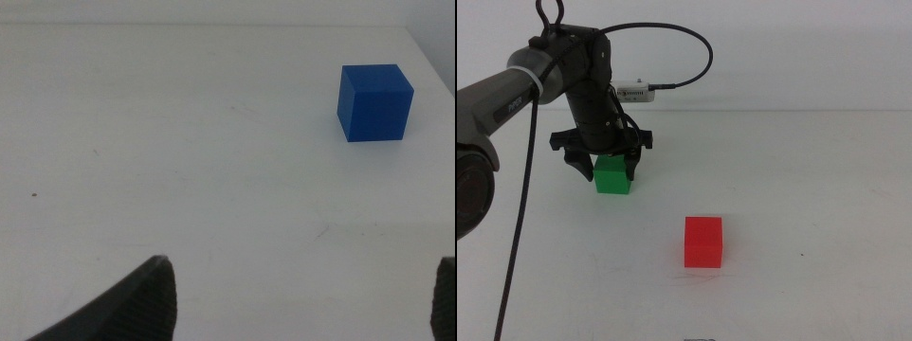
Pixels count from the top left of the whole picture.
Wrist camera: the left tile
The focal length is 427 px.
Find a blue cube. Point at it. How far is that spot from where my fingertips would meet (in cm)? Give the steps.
Where the fingertips would meet: at (304, 288), depth ≈ 11.9 cm
Blue cube: at (374, 101), depth ≈ 35.7 cm
Forward = object depth - fingertip depth = 35.7 - 11.9 = 23.8 cm
Right of the fingertips ≈ 7.3 cm
Down from the fingertips ≈ -9.1 cm
Distance = √(forward² + right² + down²) = √(23.8² + 7.3² + (-9.1)²) = 26.5 cm
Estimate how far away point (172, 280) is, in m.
0.11
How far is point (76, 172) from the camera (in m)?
0.34
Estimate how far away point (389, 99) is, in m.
0.36
